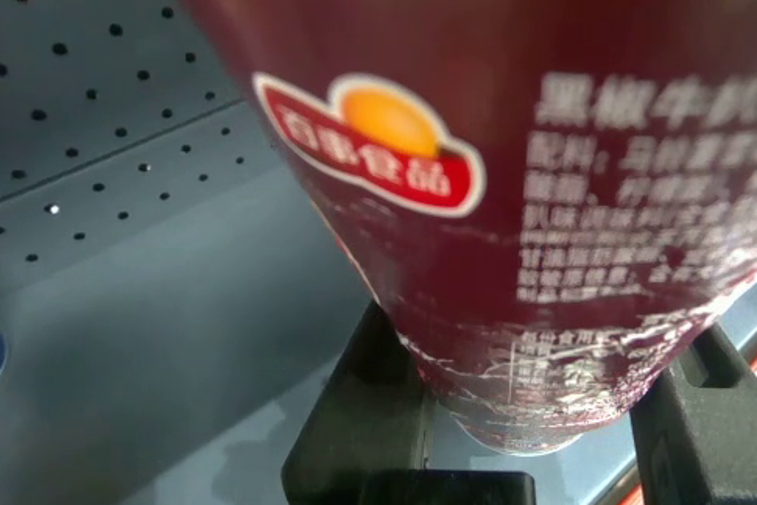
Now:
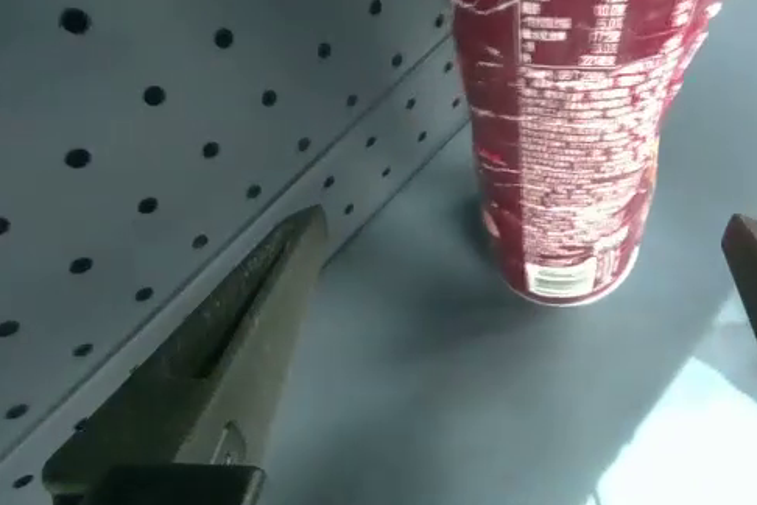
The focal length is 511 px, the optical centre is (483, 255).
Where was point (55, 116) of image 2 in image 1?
out of view
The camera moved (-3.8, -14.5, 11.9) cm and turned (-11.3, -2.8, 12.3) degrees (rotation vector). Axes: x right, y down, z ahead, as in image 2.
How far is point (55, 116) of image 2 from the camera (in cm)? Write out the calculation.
In image 1: out of view, so can't triangulate
Depth by eye: about 12.2 cm
